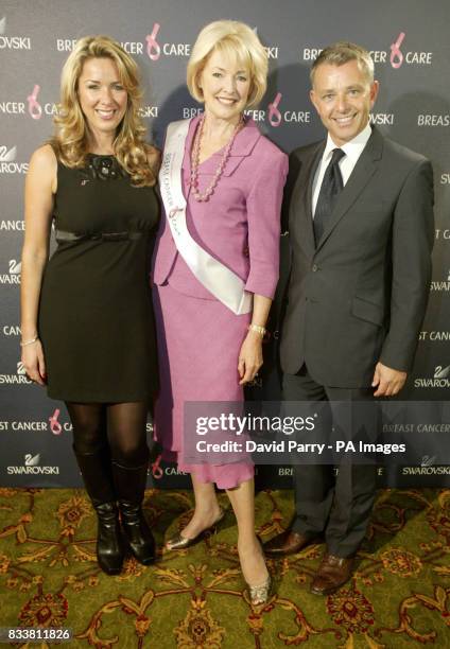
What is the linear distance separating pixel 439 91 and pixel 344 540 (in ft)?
5.90

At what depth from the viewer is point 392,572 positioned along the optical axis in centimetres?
217

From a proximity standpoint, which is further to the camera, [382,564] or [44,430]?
[44,430]

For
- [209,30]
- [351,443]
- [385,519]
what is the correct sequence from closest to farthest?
[209,30]
[351,443]
[385,519]

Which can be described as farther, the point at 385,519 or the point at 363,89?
the point at 385,519

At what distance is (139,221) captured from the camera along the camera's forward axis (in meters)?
1.78

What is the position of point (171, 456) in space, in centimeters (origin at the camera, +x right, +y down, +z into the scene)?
(-21, 52, 217)

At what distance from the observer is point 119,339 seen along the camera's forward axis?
1850 mm

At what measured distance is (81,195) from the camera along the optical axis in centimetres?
172

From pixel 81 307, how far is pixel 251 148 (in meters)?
0.75

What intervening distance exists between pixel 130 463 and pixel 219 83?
4.41 ft

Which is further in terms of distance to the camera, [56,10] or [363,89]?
[56,10]

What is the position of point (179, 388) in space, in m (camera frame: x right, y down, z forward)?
(-0.16, 0.23, 1.98)

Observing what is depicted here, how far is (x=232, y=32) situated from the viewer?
5.34 feet

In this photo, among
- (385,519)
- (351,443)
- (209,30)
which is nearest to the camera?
(209,30)

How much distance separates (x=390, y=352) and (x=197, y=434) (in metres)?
0.73

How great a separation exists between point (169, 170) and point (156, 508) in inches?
61.5

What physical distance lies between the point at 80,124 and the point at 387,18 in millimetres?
1254

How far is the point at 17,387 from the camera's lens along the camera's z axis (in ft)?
8.39

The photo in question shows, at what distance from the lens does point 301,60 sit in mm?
2121

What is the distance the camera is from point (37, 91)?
84.9 inches

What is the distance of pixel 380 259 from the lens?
5.84 feet

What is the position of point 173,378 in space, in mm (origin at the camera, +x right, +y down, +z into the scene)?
(-187, 195, 1985)
